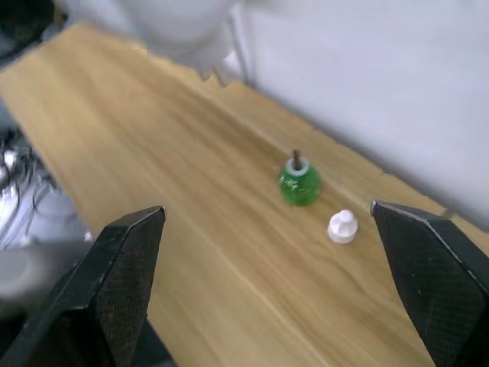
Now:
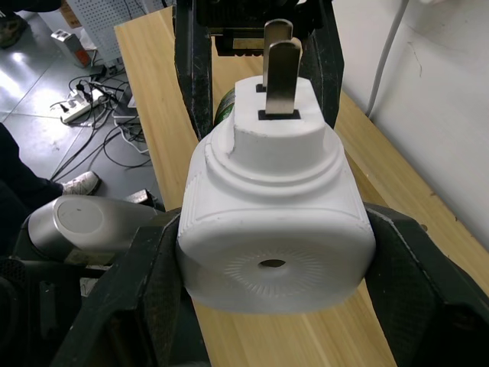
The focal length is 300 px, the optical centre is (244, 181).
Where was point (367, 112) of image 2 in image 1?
[245, 81]
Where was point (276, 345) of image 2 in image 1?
[214, 303]
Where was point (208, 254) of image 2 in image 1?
moved
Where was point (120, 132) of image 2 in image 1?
[49, 189]
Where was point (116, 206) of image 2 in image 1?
[41, 247]
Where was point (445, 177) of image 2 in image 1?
[321, 111]
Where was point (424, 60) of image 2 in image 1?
[262, 19]
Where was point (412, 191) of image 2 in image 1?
[296, 132]
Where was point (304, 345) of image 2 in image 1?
[239, 293]
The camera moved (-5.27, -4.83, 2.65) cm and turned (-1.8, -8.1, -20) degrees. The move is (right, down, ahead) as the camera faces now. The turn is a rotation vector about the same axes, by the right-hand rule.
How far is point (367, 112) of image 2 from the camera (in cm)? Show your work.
In image 1: (245, 81)
Lens distortion: small
With the camera's turn undone = (245, 81) rotated by (1.8, 8.1, 20) degrees = (324, 83)
Shift in x = 324 - 367 = -43 px
Pixels from centre = 324 - 244 = 80 px
Depth = (focal length * move right - pixels from centre * move ahead) / shift = (300 * (-5.27) - 80 * 2.65) / (-43) = (-1581 - 212) / (-43) = -1793 / (-43) = 41.7 cm
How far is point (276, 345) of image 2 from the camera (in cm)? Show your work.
In image 1: (214, 303)
Lens distortion: small
With the camera's turn undone = (214, 303) rotated by (1.8, 8.1, 20) degrees = (218, 281)
Shift in y = 281 - 345 = -64 px
Pixels from centre = 281 - 181 = 100 px
Depth = (focal length * move down - pixels from centre * move ahead) / shift = (300 * (-4.83) - 100 * 2.65) / (-64) = (-1449 - 265) / (-64) = -1714 / (-64) = 26.8 cm
